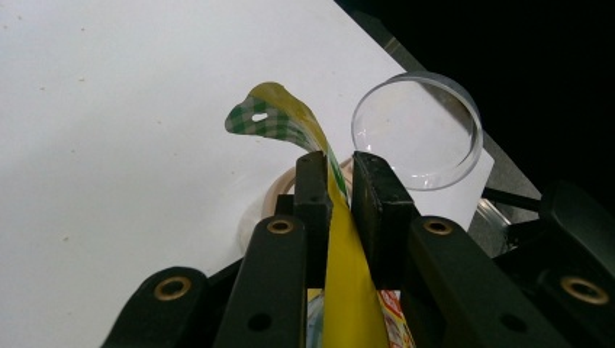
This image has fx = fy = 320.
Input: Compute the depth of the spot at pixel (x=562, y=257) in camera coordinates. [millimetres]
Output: 389 mm
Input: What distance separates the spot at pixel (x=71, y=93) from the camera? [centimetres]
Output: 25.8 cm
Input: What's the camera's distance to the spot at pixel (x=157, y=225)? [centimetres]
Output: 25.2 cm
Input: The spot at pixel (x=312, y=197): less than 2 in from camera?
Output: No
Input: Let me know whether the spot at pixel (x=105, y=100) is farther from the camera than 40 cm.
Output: No
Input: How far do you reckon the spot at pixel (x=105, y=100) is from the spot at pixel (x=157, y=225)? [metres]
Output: 0.117 m
